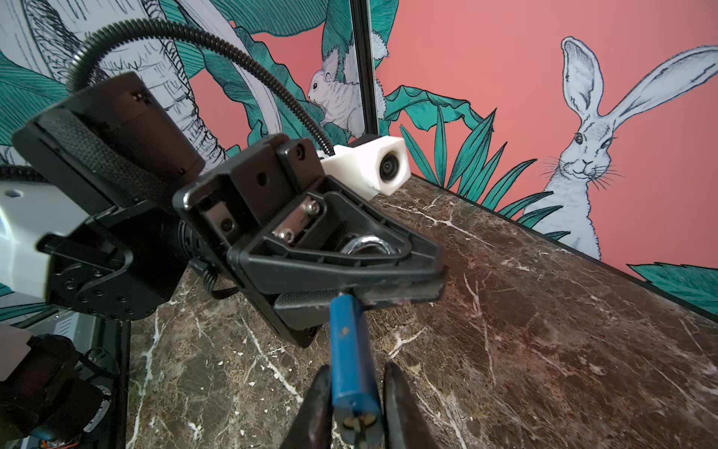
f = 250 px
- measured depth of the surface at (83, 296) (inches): 6.6
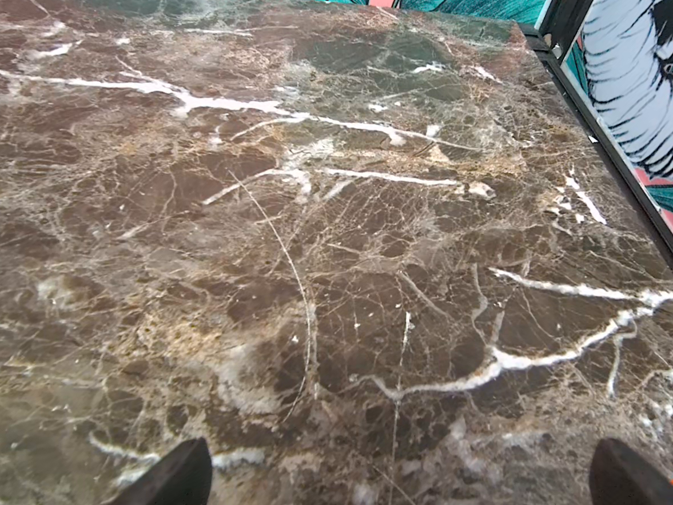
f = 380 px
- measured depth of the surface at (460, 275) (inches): 7.7
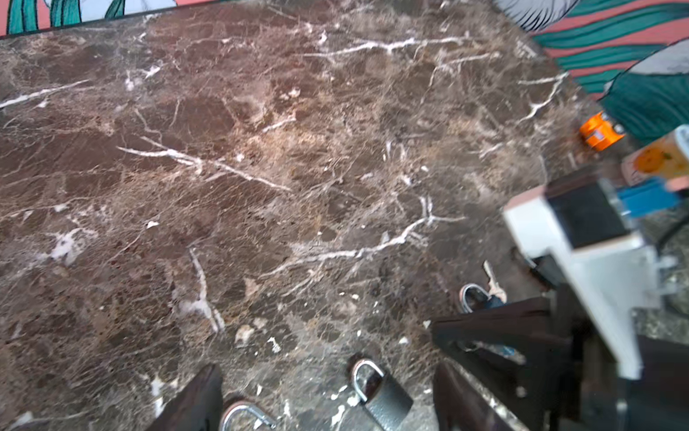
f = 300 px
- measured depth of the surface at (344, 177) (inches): 12.8
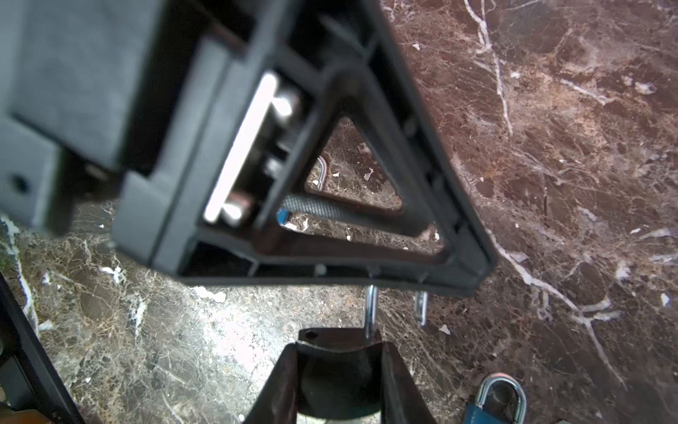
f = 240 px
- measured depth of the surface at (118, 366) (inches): 8.1
